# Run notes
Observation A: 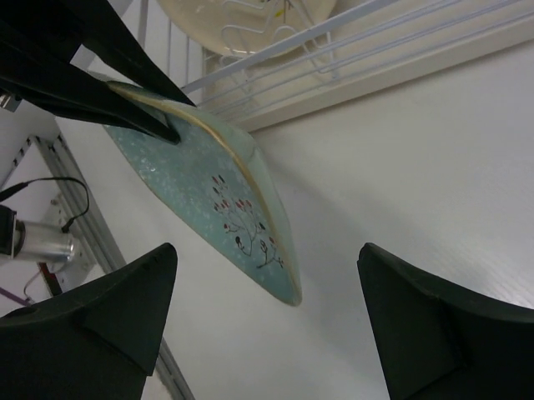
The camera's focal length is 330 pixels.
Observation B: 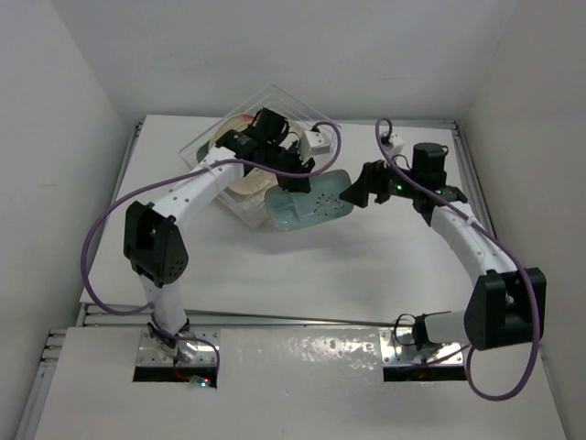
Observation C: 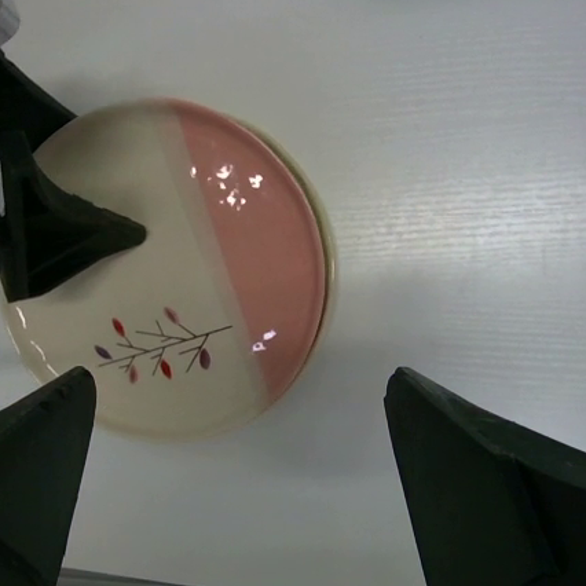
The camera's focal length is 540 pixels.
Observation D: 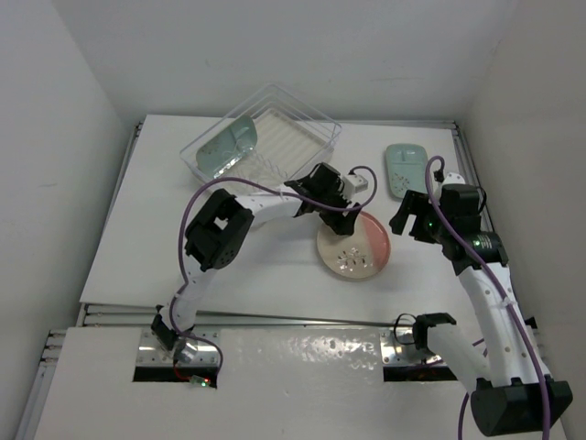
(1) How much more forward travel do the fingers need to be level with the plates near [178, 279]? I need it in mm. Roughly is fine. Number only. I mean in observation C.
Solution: 153
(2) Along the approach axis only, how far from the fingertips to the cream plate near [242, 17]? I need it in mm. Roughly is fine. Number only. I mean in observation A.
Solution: 311
